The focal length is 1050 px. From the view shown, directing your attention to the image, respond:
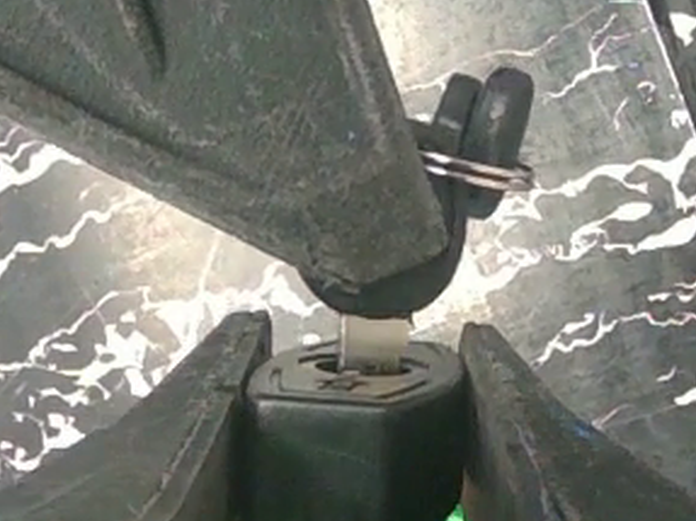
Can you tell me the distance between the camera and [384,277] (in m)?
0.118

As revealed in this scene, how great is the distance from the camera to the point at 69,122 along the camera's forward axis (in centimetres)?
10.3

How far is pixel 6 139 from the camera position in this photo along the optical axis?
49.9cm

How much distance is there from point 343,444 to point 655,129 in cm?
34.4

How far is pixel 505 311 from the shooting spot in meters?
0.449

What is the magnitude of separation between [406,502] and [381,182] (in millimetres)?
35

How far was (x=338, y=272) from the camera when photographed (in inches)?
4.54

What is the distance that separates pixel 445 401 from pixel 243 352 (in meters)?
0.025

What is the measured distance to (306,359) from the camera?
5.08 inches

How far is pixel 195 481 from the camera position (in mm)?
90

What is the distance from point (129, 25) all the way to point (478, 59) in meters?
0.350

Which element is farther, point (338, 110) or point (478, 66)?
point (478, 66)

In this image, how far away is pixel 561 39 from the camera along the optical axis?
432 mm

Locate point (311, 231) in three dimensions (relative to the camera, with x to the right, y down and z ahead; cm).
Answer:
(-0.4, -0.3, 11.3)

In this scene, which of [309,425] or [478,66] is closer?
[309,425]

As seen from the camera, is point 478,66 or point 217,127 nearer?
point 217,127

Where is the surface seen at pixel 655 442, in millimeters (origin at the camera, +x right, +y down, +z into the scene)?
(129, 76, 439)

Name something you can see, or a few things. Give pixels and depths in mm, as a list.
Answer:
- black end cap [355,454]: 115 mm
